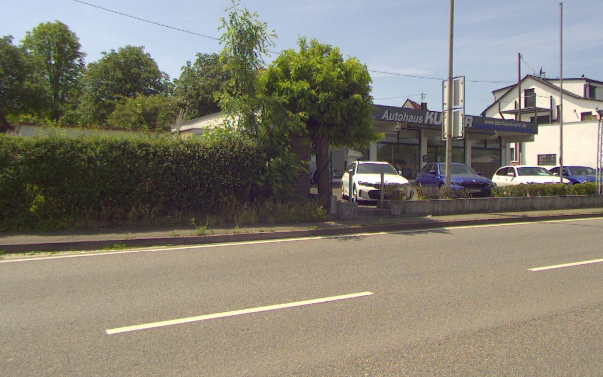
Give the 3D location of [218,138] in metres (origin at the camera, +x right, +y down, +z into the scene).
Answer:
(-1.87, -1.07, 10.89)

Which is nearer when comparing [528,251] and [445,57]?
[528,251]

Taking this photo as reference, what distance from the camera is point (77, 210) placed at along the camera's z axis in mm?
9782

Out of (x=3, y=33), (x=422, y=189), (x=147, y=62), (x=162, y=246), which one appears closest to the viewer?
(x=162, y=246)

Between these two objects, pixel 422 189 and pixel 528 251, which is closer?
pixel 528 251

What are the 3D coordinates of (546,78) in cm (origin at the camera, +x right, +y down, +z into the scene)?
(2323, -1001, 4683)

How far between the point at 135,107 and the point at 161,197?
18769mm

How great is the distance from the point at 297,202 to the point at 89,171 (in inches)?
191

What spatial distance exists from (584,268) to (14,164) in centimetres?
977

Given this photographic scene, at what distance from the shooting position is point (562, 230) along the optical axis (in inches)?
451

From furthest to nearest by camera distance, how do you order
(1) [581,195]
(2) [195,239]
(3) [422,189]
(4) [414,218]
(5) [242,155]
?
(1) [581,195], (3) [422,189], (4) [414,218], (5) [242,155], (2) [195,239]

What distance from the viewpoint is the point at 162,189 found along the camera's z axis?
10.3 m

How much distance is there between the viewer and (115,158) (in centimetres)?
970

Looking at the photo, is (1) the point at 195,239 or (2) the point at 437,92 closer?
(1) the point at 195,239

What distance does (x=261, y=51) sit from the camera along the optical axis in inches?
458

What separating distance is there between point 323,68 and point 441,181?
221 inches

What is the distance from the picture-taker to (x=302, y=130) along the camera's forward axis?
1260cm

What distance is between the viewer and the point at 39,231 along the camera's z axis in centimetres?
881

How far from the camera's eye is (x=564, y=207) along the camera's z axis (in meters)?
15.9

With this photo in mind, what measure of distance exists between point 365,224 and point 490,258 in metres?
3.57

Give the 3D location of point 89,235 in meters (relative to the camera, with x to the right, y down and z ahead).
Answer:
(-3.66, 0.79, 8.41)

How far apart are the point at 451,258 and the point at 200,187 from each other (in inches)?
215

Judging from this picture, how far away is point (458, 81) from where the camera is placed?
14702 millimetres
